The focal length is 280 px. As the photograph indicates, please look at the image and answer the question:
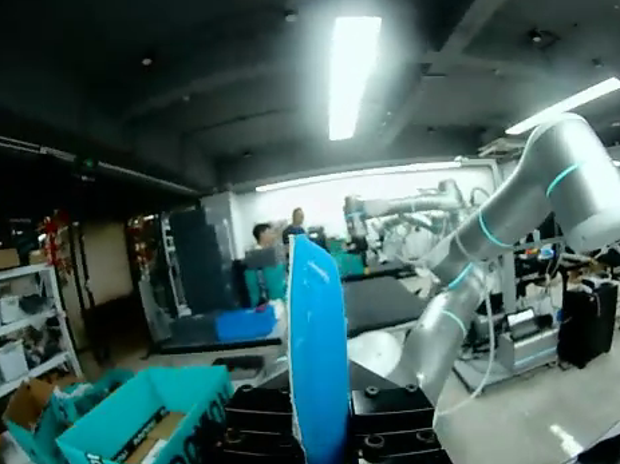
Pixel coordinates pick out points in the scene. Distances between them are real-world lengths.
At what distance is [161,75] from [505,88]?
158.17 inches

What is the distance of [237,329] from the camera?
1.430m

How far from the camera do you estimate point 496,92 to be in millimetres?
2776

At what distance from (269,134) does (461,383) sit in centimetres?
402.0

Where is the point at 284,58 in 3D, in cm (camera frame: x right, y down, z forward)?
(-28.1, -178.3, 249.1)

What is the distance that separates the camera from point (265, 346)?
133.4 centimetres

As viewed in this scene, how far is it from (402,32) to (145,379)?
289.4cm

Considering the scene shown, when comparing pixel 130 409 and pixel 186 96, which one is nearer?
pixel 130 409

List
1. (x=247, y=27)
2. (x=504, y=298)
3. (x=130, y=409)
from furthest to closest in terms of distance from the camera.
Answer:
(x=247, y=27) → (x=504, y=298) → (x=130, y=409)

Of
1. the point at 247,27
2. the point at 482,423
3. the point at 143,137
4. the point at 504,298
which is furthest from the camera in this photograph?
the point at 143,137

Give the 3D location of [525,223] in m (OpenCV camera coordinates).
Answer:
(0.311, -0.020, 0.325)

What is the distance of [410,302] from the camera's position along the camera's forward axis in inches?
58.09

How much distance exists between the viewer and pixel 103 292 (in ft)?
10.167

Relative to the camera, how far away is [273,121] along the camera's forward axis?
380.3 centimetres

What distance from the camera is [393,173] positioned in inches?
177.19

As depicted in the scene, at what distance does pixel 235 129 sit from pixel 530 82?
4095 millimetres

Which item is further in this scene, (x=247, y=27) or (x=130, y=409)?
(x=247, y=27)

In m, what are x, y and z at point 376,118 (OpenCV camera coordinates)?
(0.911, -1.617, 3.684)

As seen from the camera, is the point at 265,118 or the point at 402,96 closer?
the point at 402,96

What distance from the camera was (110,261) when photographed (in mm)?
3398

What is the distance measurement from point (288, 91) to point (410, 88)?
1.408 meters

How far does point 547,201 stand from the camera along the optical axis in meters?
0.275

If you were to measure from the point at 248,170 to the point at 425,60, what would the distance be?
3383mm
